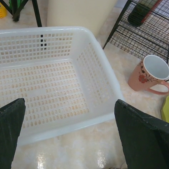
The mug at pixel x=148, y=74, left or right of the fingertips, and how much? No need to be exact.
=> Right by 210 mm.
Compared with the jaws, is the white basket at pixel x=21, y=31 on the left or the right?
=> Left.
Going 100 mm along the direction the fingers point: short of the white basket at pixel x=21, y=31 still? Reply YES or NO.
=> YES.
